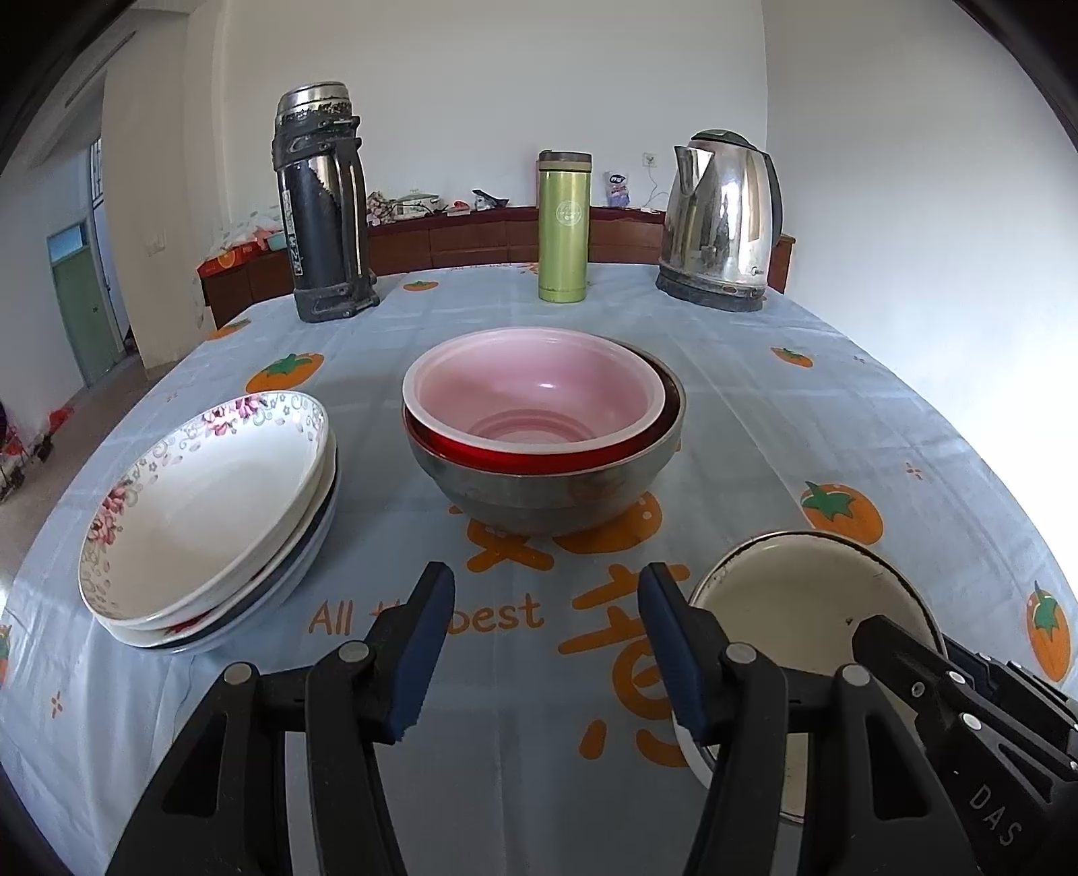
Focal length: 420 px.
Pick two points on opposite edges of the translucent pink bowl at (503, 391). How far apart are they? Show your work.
Real size ≈ 11.5 cm
Edge pixels: (403, 391), (663, 391)
Size in pixels = 663 − 403 = 260 px
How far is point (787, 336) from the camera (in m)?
0.42
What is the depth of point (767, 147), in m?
1.77
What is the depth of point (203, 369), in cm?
39.1
